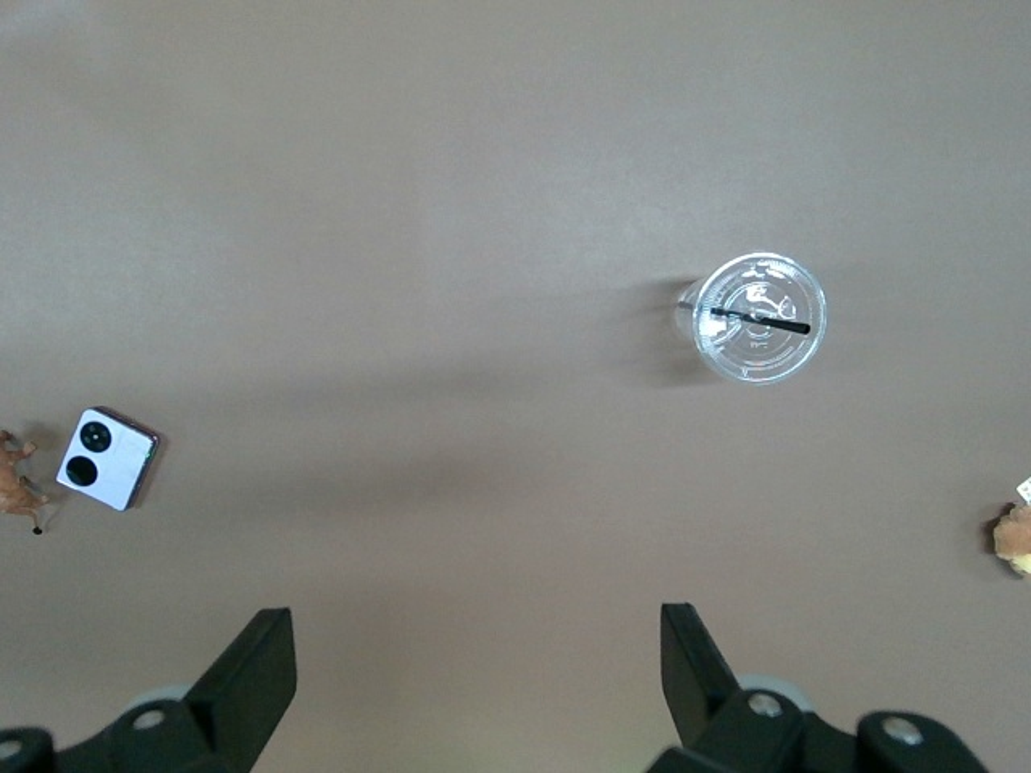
Grasp planning: width of the phone? No need to be exact. Write numbers in words. Answer: Eight centimetres
Give me the depth of the phone. No need to be exact. Write numbers in words. Answer: Sixty-one centimetres
What depth would a depth sensor at the camera report for the lion statue? No need to be exact. Write numbers in words. Answer: Sixty-one centimetres
Work out how far the lion statue at pixel (18, 480) is from the phone at pixel (107, 459). No need to be exact. Write numbers in words. Answer: Nine centimetres
